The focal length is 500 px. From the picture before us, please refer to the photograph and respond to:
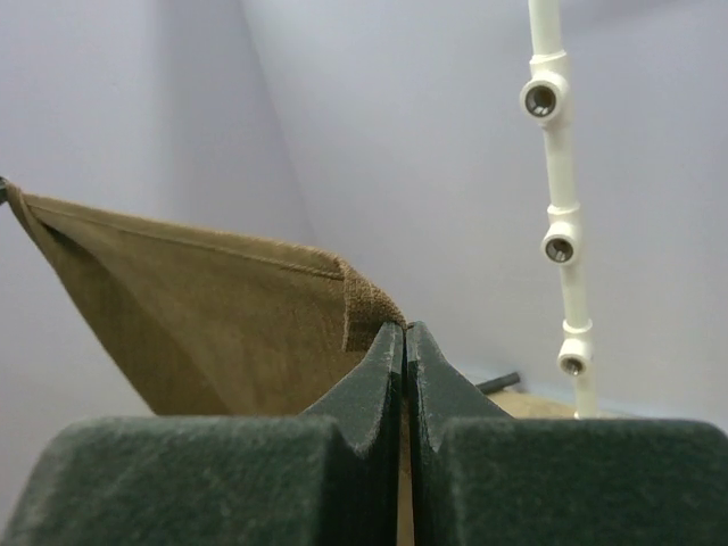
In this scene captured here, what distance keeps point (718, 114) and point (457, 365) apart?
0.671 metres

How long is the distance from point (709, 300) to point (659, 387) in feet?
0.619

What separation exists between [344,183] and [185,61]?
360 mm

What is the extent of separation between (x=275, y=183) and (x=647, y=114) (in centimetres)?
73.3

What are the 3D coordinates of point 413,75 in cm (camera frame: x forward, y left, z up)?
(80.1, -8.2, 32.0)

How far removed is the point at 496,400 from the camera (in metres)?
0.930

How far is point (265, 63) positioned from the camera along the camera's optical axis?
1017 mm

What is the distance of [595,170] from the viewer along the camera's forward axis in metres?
0.678

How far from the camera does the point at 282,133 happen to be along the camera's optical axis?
1.081m

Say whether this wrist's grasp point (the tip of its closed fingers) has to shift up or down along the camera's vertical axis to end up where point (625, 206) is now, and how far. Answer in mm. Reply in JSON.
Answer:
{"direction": "up", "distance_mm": 113}

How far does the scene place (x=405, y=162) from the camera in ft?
2.934

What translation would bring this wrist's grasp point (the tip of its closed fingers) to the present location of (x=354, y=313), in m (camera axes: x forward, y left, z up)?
(0.003, 0.015, 0.005)

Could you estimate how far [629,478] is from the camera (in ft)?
0.098

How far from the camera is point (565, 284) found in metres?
0.525

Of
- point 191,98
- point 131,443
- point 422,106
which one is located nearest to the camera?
point 131,443

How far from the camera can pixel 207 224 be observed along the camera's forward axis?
3.181ft

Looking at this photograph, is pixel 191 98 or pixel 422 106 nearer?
pixel 422 106

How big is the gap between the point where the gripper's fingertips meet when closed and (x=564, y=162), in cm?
38.4

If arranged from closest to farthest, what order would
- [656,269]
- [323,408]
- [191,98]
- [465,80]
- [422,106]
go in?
1. [323,408]
2. [656,269]
3. [465,80]
4. [422,106]
5. [191,98]

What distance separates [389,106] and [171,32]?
1.358 feet

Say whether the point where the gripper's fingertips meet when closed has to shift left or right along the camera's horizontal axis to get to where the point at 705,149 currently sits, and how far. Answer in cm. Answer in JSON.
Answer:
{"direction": "right", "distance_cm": 41.3}

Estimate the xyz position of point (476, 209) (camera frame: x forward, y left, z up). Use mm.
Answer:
(839, -194, 109)

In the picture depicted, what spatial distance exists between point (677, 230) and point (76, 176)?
0.899m

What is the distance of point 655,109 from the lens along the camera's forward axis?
23.44 inches

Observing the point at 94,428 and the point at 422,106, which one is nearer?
the point at 94,428

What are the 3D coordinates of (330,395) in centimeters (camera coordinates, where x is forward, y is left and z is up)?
(9.0, 0.6, -2.2)

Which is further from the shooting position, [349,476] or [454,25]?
[454,25]
